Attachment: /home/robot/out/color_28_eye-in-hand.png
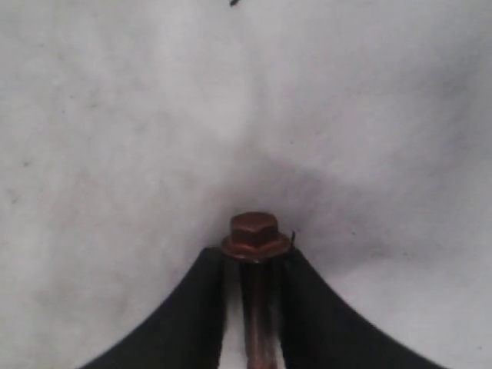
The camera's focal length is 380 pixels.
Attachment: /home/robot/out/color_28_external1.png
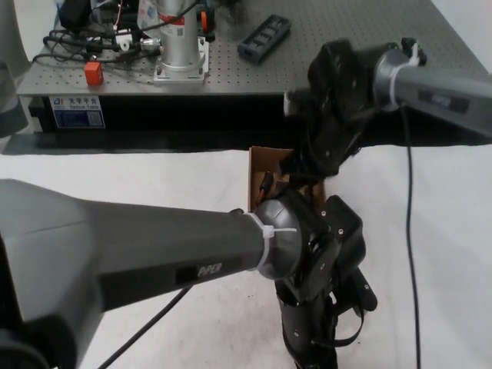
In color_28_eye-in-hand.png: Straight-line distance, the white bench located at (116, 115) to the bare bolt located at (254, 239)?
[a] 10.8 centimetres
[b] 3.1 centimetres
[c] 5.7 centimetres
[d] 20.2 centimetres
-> [c]
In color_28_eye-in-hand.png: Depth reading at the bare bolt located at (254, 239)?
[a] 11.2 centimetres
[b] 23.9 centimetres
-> [a]
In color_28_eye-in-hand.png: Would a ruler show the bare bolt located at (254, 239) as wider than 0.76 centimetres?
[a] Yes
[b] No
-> [a]
